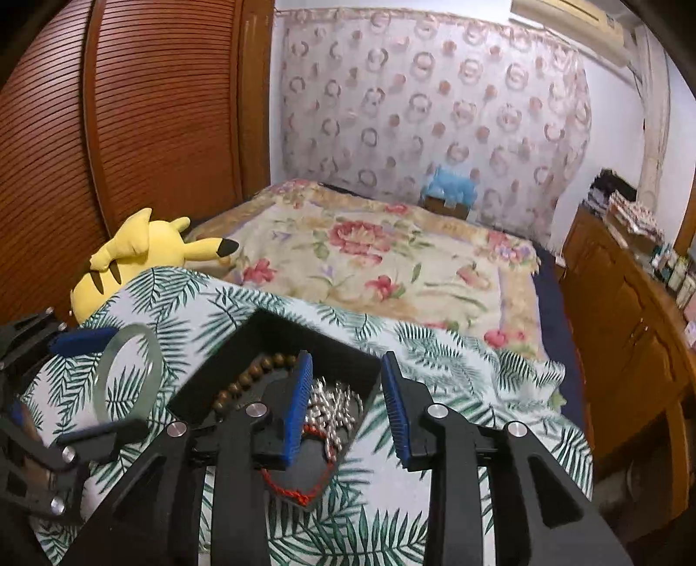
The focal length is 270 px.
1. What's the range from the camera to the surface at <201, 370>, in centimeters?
18.5 centimeters
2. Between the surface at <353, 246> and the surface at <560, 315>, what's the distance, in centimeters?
83.6 centimeters
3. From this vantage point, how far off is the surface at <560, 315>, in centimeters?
75.7 centimeters
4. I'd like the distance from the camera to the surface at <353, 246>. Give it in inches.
38.4 inches
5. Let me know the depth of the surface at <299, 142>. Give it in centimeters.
191.3 centimeters
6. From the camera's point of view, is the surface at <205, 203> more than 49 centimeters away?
yep
